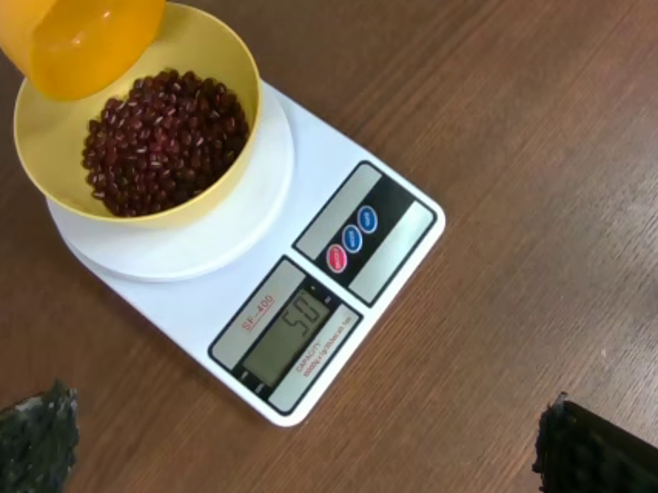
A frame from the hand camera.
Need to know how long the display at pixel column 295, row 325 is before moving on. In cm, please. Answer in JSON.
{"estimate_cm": 5.2}
